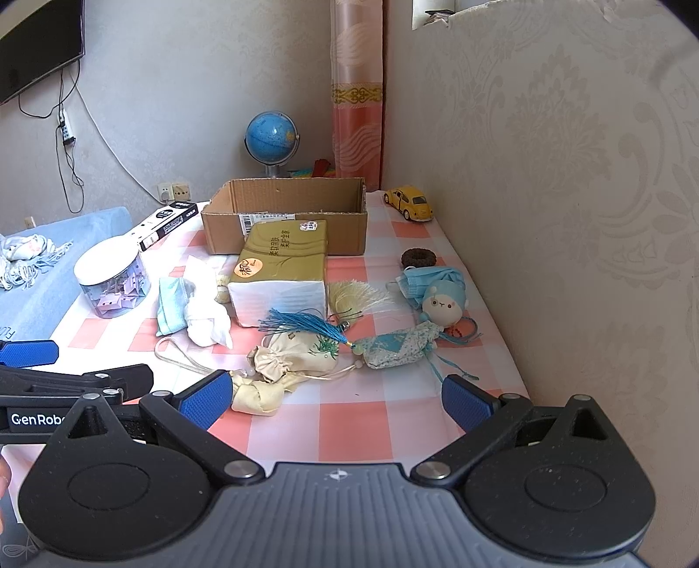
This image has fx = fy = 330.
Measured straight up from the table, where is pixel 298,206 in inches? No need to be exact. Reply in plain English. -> Pixel 298,206 is 1 in above the table.
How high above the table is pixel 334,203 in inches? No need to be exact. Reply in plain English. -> Pixel 334,203 is 1 in above the table.
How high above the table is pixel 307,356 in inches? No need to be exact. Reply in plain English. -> Relative to the table, the height of pixel 307,356 is 1 in.
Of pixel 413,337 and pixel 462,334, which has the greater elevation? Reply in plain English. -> The one that's higher is pixel 413,337.
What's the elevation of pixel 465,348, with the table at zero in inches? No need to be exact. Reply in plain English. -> Measured up from the table, pixel 465,348 is at 0 in.
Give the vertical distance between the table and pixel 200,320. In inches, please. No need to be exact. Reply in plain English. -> Pixel 200,320 is 1 in above the table.
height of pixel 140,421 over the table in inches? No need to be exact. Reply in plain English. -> Relative to the table, the height of pixel 140,421 is 6 in.
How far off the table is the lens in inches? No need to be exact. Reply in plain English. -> The lens's height over the table is 9 in.
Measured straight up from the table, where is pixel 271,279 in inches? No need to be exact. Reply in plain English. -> Measured up from the table, pixel 271,279 is at 2 in.
